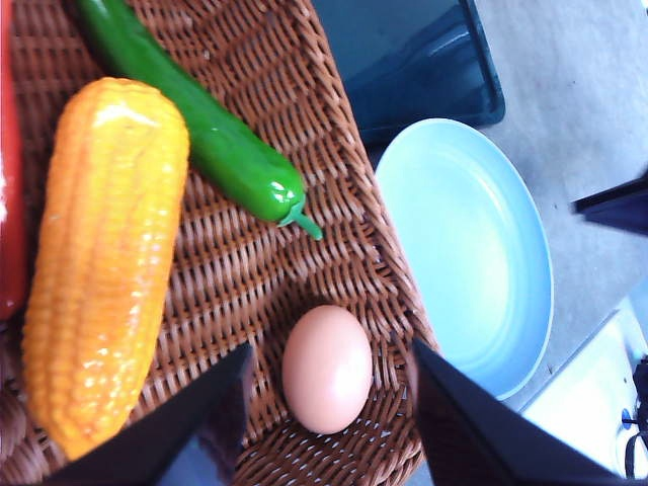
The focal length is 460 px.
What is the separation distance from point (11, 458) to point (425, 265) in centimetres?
25.8

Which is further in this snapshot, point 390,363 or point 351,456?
point 390,363

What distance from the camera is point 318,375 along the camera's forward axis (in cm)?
21.2

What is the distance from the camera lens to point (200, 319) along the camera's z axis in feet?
0.732

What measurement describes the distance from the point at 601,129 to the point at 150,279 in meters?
0.600

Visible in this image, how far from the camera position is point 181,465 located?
77mm

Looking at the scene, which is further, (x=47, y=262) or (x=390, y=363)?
(x=390, y=363)

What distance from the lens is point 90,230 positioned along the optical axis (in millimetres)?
157

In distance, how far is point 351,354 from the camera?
0.719ft

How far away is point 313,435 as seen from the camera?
0.756 feet

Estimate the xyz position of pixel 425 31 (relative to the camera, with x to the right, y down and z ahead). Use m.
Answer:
(0.075, -0.178, 0.391)

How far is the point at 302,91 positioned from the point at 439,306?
18.6 cm

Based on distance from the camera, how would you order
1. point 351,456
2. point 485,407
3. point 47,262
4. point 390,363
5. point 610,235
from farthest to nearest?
point 610,235 > point 390,363 > point 351,456 > point 47,262 > point 485,407

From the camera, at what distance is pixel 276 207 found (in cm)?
22.0

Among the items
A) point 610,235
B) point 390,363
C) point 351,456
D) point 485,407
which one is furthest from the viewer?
point 610,235

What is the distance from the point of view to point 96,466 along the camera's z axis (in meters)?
0.071

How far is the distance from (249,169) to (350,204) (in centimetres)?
5.4

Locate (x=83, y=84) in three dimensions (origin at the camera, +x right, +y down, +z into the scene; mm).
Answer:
(-115, -72, 210)

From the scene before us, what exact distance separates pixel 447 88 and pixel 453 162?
0.069m

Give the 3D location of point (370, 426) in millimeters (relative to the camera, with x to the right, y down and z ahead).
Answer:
(17, 92, 231)

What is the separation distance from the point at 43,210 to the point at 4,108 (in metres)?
0.041

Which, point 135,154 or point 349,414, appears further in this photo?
point 349,414

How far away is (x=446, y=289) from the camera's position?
344 millimetres
